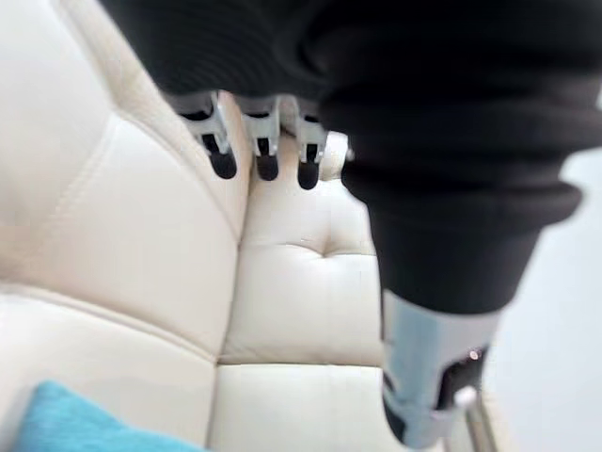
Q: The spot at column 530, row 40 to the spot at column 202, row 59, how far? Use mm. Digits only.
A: 67
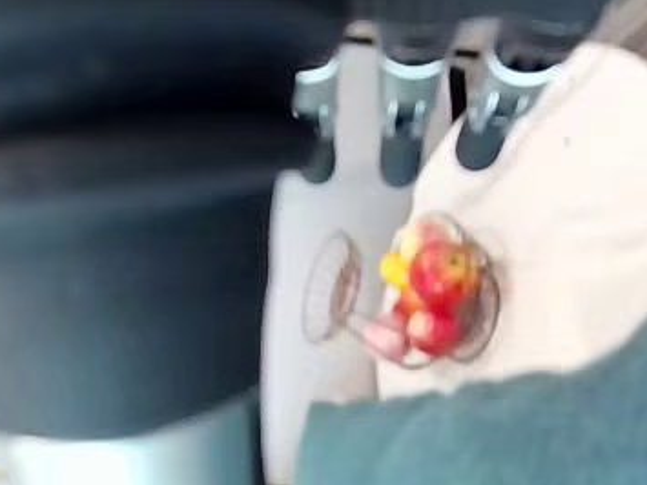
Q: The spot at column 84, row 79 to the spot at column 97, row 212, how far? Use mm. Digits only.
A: 14
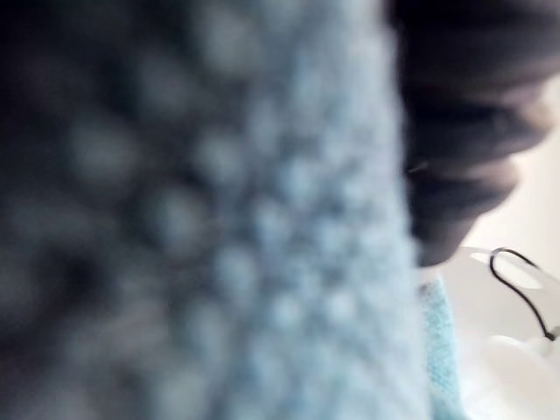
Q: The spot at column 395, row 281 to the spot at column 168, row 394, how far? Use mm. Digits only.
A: 64
